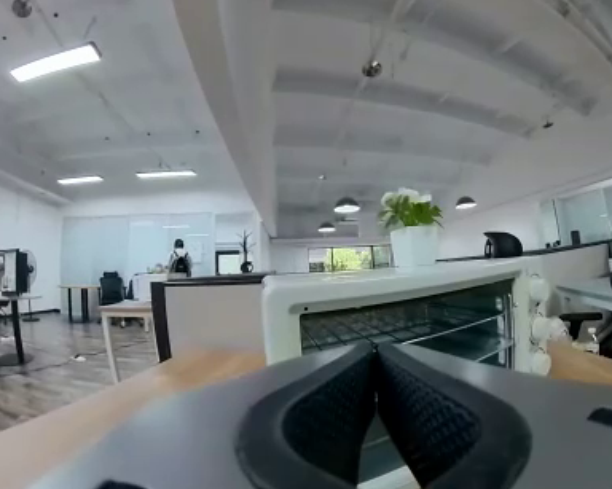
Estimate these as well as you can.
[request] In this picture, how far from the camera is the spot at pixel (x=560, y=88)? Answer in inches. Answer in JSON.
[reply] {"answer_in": 77.1}
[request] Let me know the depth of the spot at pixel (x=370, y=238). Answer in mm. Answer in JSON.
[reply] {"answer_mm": 5882}
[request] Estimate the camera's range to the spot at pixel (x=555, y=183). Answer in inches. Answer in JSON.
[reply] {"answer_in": 120.6}
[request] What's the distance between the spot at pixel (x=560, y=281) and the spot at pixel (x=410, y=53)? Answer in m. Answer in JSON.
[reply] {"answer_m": 3.002}
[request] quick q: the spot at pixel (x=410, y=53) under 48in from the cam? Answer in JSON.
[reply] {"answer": false}
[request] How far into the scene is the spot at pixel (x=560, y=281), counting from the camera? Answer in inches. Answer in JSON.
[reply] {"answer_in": 42.5}
